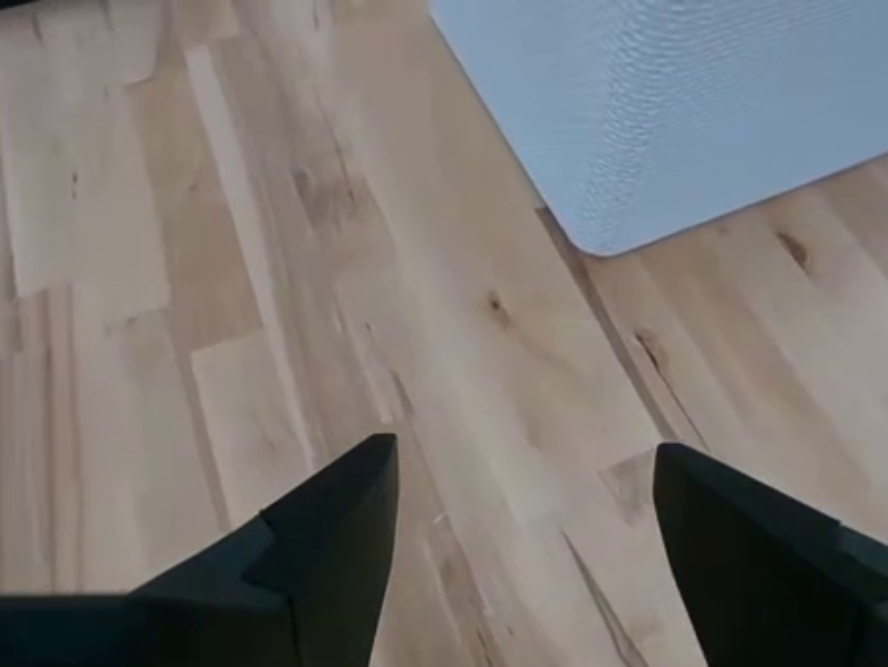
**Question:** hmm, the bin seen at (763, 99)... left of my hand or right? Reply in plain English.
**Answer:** I'd say right.

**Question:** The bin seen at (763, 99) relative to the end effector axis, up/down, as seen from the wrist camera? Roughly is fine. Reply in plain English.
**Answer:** Jog 7 cm up.

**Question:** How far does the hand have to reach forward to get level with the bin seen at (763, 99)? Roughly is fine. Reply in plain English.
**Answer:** 24 cm along the approach axis.

